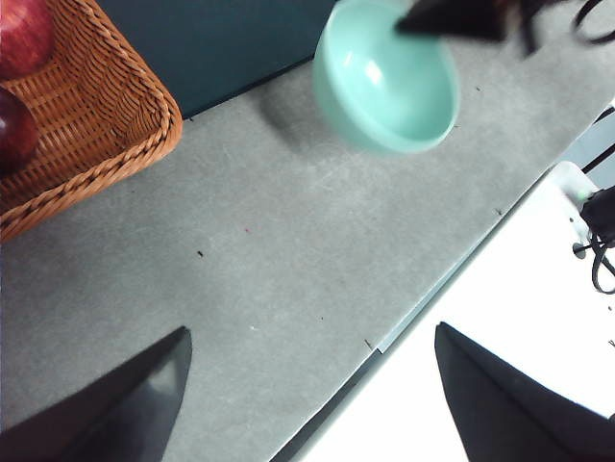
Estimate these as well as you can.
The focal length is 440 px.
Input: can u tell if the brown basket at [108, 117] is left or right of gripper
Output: left
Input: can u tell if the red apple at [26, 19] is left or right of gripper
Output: left
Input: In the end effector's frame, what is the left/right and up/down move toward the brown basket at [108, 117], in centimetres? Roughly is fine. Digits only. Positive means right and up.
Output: (-16, 3)
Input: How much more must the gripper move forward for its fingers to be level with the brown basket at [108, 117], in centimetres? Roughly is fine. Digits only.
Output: 25
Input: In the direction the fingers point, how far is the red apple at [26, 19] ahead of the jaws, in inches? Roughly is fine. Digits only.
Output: 8
